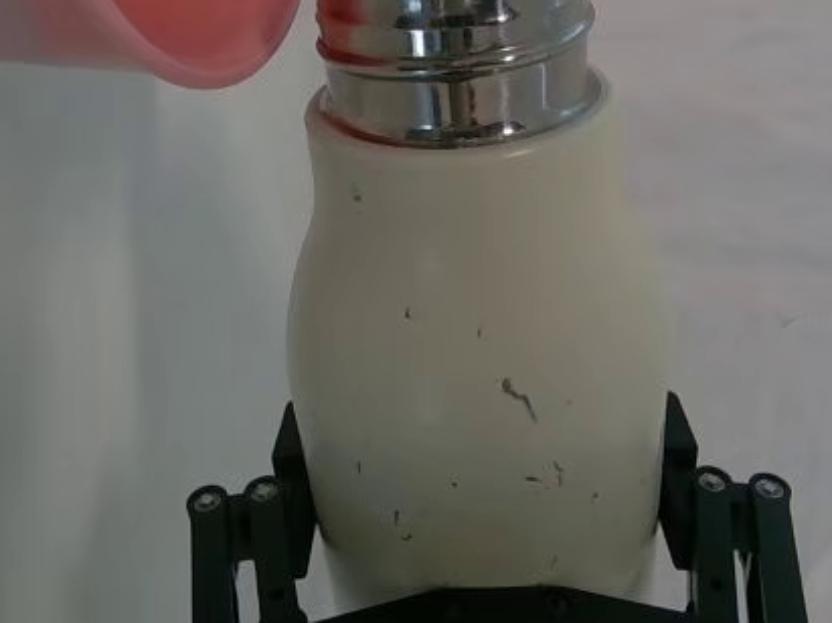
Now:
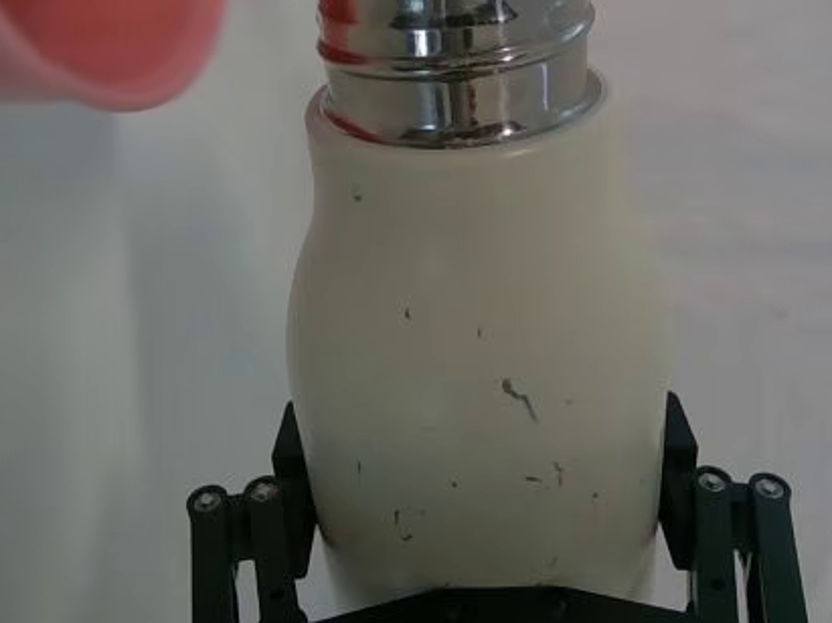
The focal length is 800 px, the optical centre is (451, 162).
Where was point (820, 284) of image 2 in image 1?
[829, 294]
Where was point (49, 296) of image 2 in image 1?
[78, 264]
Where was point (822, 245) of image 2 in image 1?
out of view
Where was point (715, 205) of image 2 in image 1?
[729, 208]
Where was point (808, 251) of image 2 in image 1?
[819, 261]
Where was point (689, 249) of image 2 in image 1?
[699, 251]
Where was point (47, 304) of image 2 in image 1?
[76, 273]
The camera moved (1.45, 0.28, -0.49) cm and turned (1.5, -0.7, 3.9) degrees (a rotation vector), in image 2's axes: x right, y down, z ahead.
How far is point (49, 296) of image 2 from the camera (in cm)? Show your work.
Same point in image 1: (78, 264)
Lens distortion: small
With the camera's turn undone = (78, 264) rotated by (-1.5, 0.7, -3.9) degrees = (97, 310)
Disparity in x = 97 − 49 = 48 px
Pixels from centre = 97 − 451 = -354 px
Depth = (focal length × move right − pixels from centre × move ahead) ÷ disparity = (800 × 1.45 − (-354) × (-0.49)) ÷ 48 = (1160 − 173.46) ÷ 48 = 986.54 ÷ 48 = 20.6 cm
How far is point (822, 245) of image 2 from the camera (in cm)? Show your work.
Same point in image 1: out of view, so can't triangulate
Estimated depth ≈ 44.4 cm
